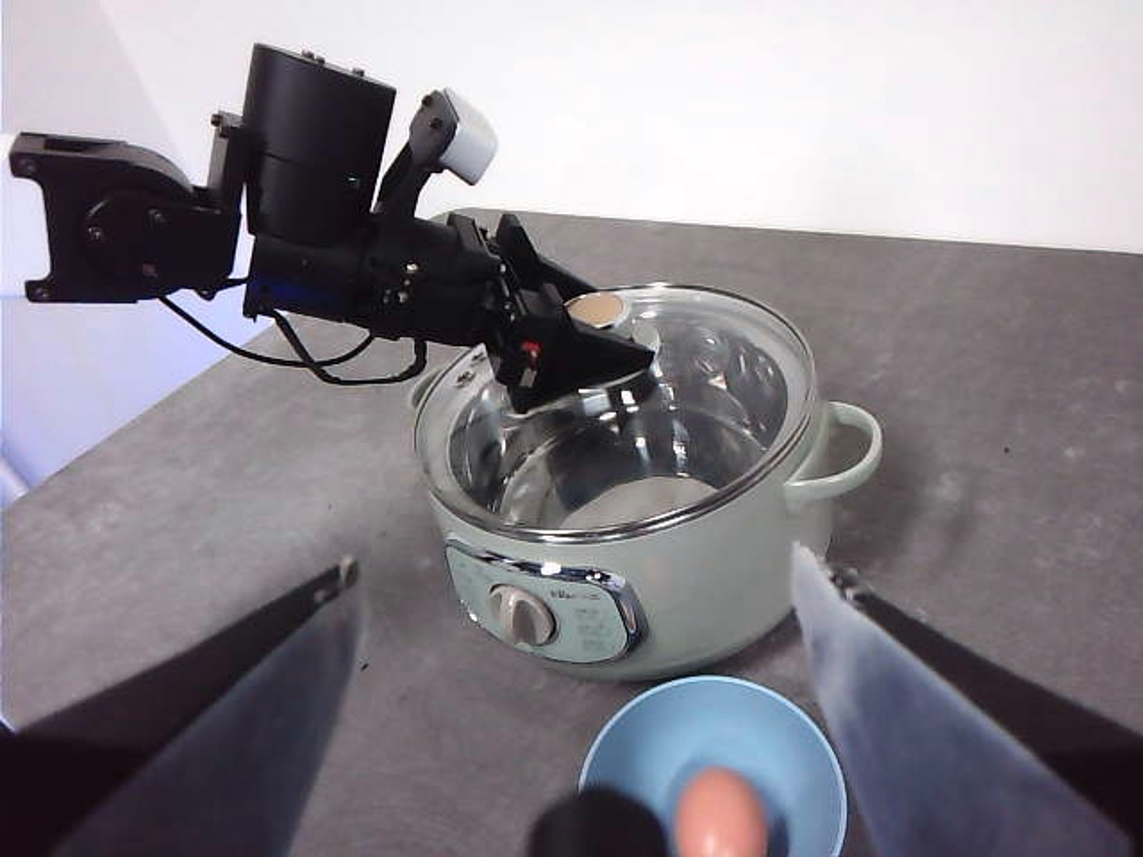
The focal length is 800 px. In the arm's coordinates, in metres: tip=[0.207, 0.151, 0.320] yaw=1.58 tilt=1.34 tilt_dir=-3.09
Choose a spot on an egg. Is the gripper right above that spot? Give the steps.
Egg: at (720, 816)
Where the gripper would land: below the picture
Gap right in the picture ≈ 0.020 m
Gap up in the picture ≈ 0.106 m
Picture right, in the arm's axes = (cos(yaw), sin(yaw)) = (cos(1.58), sin(1.58)) = (-0.009, 1.000)
Picture up, in the arm's axes = (-sin(yaw), cos(yaw)) = (-1.000, -0.009)
Move = gap right · picture right + gap up · picture up = 0.020 · (-0.009, 1.000) + 0.106 · (-1.000, -0.009) = (-0.106, 0.019) m
Goal = tip + move = (0.207, 0.151) + (-0.106, 0.019) = (0.101, 0.170) m
Distance to move = √((-0.106)² + 0.019²) = 0.108 m
Lined up (within 0.02 m)? 0.108 ≥ 0.02, so no
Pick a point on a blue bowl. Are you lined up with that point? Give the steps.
Blue bowl: at (684, 727)
Where the gripper would land: below the picture
Gap right in the picture ≈ 0.008 m
Gap up in the picture ≈ 0.157 m
Picture right, in the arm's axes = (cos(yaw), sin(yaw)) = (cos(1.58), sin(1.58)) = (-0.009, 1.000)
Picture up, in the arm's axes = (-sin(yaw), cos(yaw)) = (-1.000, -0.009)
Move = gap right · picture right + gap up · picture up = 0.008 · (-0.009, 1.000) + 0.157 · (-1.000, -0.009) = (-0.157, 0.007) m
Goal = tip + move = (0.207, 0.151) + (-0.157, 0.007) = (0.050, 0.158) m
Distance to move = √((-0.157)² + 0.007²) = 0.157 m
Lined up (within 0.02 m)? 0.157 ≥ 0.02, so no
